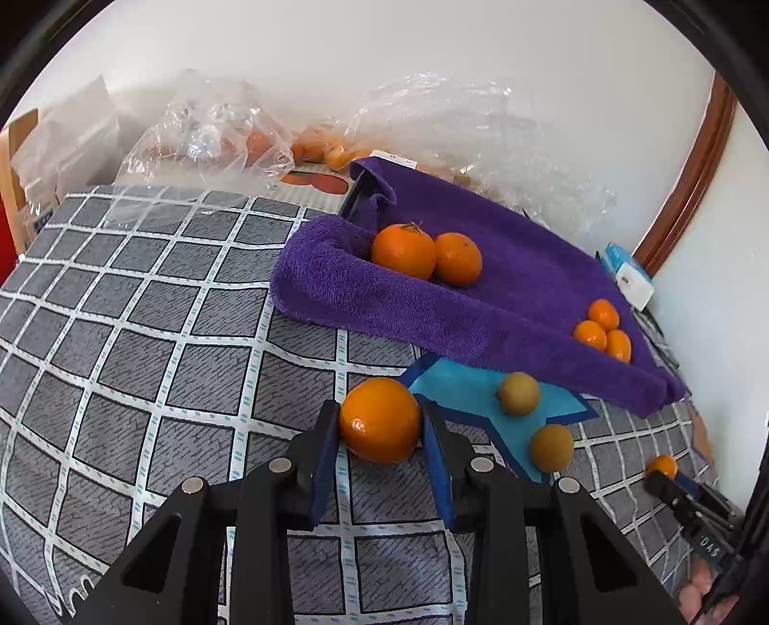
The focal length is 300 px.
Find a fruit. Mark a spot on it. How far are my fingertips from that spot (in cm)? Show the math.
Where the fingertips would meet: pixel (379, 411), depth ≈ 13.1 cm
Fruit: pixel (380, 424), depth ≈ 10.3 cm
Ahead = object depth − fingertip depth = 10.3 − 13.1 = -2.8 cm
Right of the fingertips ≈ 0.0 cm
Down from the fingertips ≈ -0.2 cm
Straight-line distance = √(ahead² + right² + down²) = √((-2.8)² + 0.0² + (-0.2)²) = 2.8 cm
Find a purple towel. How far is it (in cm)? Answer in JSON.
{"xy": [516, 319], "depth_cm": 15.5}
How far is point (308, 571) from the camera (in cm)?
7.8
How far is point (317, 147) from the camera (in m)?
0.312
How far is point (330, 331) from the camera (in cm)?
15.6
